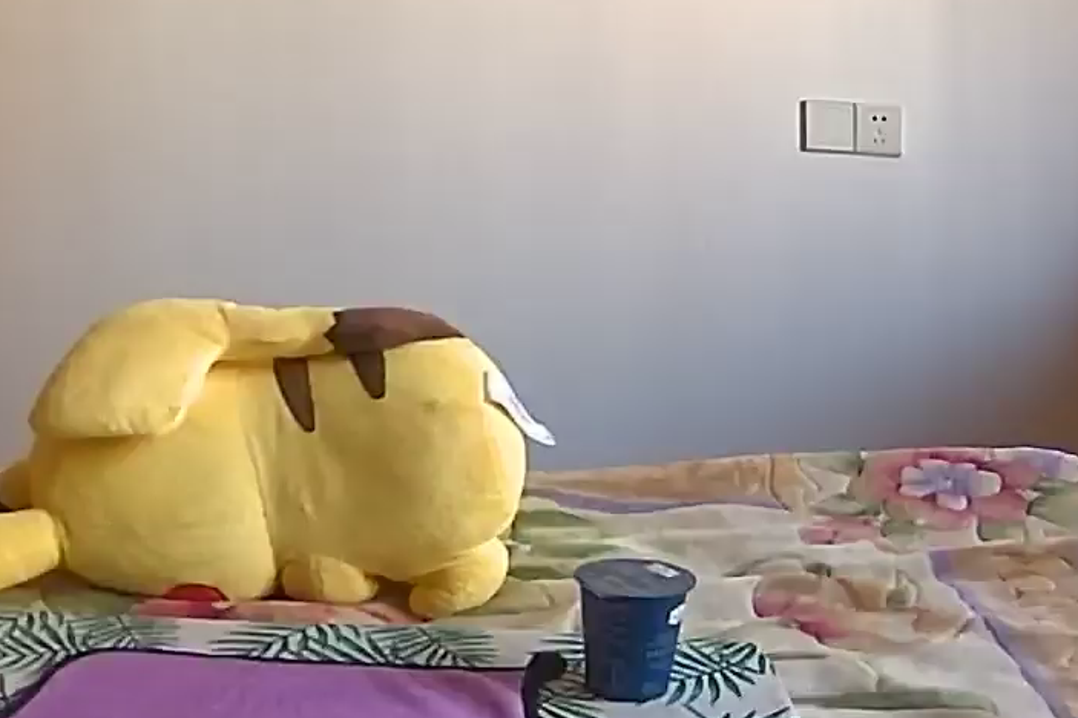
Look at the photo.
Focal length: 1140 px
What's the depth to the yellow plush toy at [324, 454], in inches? 32.4 inches
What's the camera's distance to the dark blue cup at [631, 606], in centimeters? 60.8 centimeters
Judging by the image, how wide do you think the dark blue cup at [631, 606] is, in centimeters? 5.2 centimeters
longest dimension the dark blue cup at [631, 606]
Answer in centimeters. 7.9 centimeters
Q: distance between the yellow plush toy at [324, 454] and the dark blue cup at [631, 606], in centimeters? 30.2 centimeters
